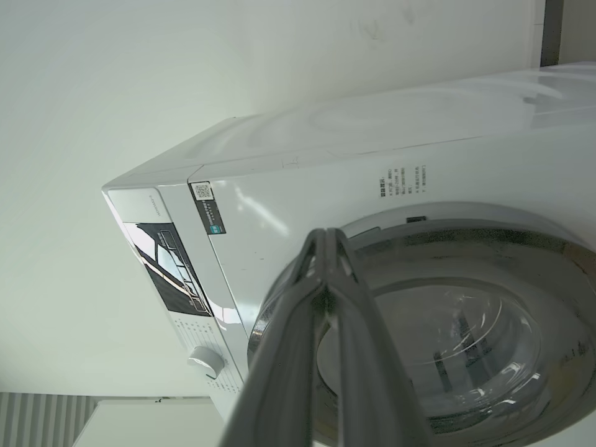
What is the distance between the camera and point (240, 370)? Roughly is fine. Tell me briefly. The depth is 51 cm.
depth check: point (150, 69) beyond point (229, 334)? yes
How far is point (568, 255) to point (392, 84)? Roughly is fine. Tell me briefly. 68 cm
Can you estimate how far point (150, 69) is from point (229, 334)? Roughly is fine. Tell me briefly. It's about 69 cm.
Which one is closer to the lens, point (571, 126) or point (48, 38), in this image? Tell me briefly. It looks like point (571, 126) is nearer.
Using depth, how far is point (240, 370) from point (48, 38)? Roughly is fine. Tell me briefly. Close to 94 cm.
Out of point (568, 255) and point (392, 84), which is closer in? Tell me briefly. point (568, 255)
